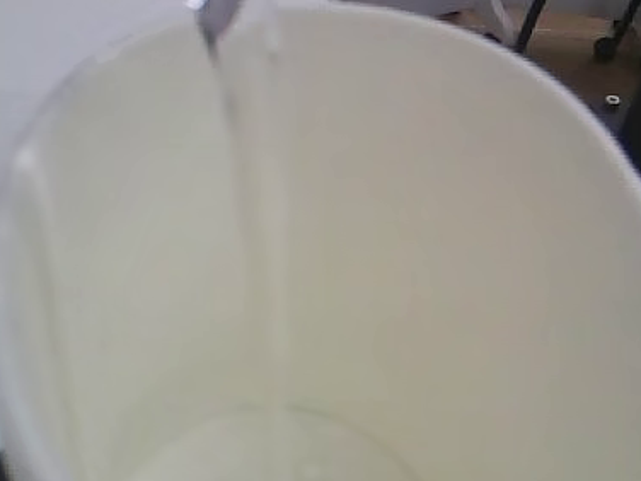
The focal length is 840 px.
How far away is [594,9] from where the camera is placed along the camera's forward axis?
2.225m

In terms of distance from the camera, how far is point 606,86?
2101 mm

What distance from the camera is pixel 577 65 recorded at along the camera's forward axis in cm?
215.1

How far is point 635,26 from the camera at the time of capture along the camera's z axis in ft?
7.337
